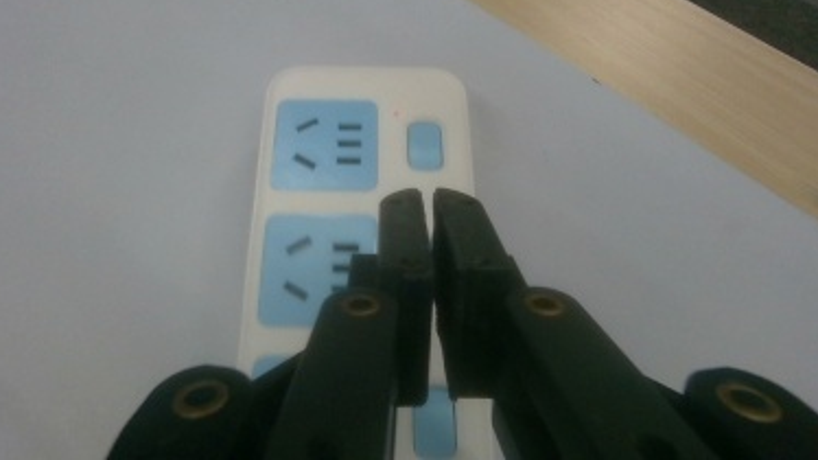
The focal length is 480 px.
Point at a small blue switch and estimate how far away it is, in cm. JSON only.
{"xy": [421, 147], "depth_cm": 16.0}
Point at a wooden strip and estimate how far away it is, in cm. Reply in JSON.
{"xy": [630, 33], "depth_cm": 25.1}
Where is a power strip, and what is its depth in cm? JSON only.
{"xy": [320, 143], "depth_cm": 15.9}
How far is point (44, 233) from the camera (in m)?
0.175
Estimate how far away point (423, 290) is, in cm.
7.5
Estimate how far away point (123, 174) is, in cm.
18.5
